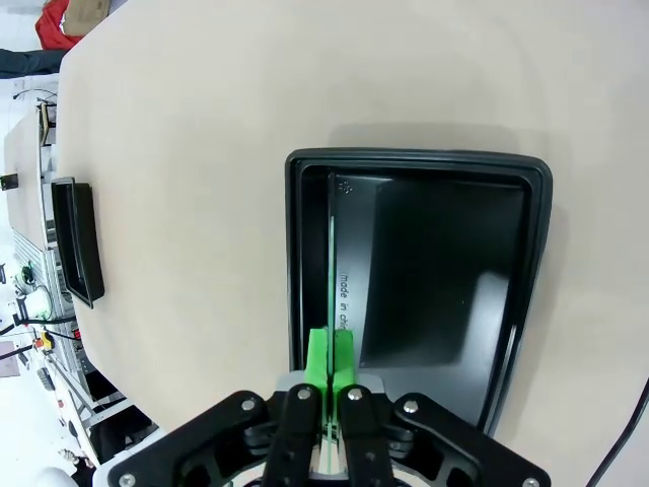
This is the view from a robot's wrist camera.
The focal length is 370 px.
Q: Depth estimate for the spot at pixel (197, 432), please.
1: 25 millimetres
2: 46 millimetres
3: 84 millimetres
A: 3
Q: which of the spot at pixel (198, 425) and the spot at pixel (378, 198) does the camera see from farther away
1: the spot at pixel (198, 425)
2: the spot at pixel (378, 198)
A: 2
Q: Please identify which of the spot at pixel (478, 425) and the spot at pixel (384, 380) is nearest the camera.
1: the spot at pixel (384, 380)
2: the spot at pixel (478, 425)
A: 2
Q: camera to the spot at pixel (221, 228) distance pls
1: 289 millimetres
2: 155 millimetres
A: 1
